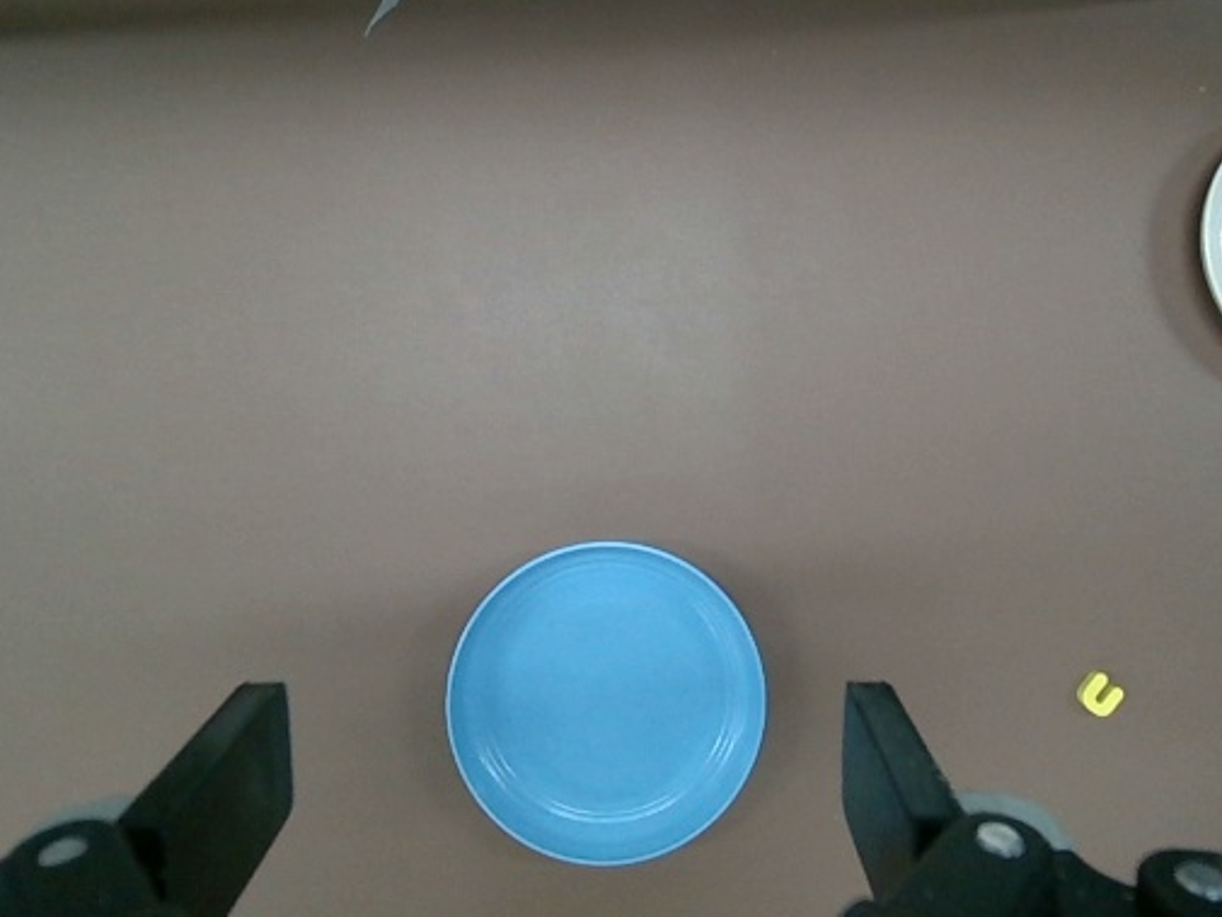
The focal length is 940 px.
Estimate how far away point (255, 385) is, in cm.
60.6
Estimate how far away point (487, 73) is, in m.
0.625
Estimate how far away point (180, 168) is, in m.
0.612
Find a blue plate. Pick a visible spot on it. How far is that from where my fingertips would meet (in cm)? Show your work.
Where the fingertips would meet: pixel (570, 702), depth ~ 16.4 cm
Blue plate: pixel (608, 688), depth ~ 60.0 cm
Forward = object depth - fingertip depth = 60.0 - 16.4 = 43.6 cm
Right of the fingertips ~ -0.3 cm
Down from the fingertips ~ 15.6 cm
Distance = sqrt(forward**2 + right**2 + down**2) = sqrt(43.6**2 + (-0.3)**2 + 15.6**2) = 46.3 cm
